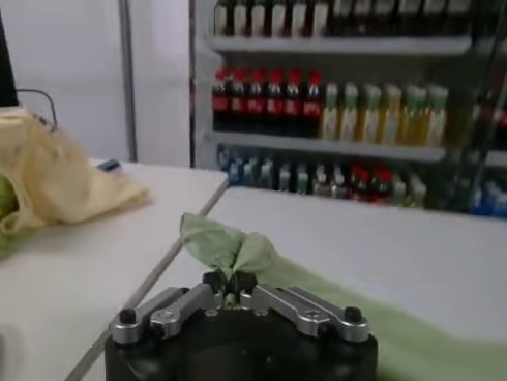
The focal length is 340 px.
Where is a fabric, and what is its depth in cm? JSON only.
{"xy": [66, 192], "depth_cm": 48.5}
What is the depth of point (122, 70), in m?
2.112
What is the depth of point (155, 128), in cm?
222.3
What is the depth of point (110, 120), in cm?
224.3
